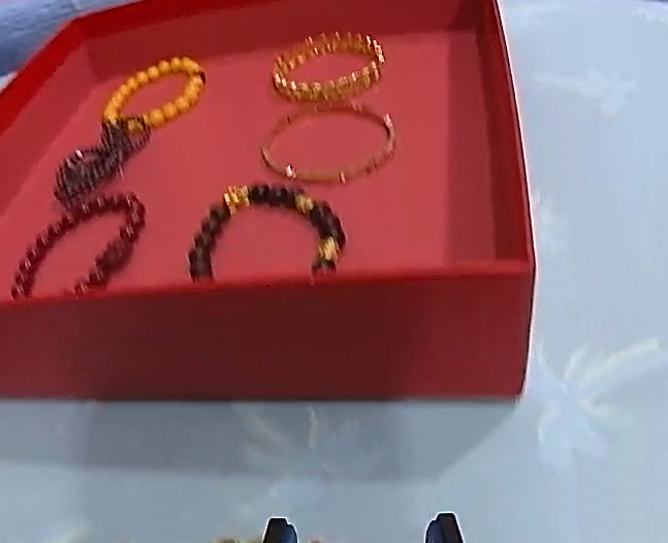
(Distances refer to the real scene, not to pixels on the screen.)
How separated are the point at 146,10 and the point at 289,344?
10.48 inches

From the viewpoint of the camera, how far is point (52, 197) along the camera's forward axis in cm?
28.7

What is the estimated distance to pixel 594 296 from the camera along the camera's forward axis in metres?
0.186

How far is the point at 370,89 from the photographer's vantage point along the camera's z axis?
29.6 cm

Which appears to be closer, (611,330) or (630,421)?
(630,421)

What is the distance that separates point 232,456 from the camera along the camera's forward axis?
0.560ft

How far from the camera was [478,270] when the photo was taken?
132 millimetres

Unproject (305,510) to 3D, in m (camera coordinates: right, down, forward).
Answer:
(-0.008, 0.061, 0.156)

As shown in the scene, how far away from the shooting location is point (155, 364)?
172 mm

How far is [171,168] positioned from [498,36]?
149 mm

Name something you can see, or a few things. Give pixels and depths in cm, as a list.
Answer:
- red box (191, 340): 16.1 cm

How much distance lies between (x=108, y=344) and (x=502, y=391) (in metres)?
0.107

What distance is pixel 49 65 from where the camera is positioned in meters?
0.322

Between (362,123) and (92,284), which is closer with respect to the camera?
(92,284)

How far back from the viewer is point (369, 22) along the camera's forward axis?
0.329 meters

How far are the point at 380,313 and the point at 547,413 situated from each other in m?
0.057

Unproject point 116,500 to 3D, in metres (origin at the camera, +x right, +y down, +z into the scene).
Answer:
(-0.063, 0.063, 0.168)

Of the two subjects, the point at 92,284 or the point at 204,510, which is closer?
the point at 204,510
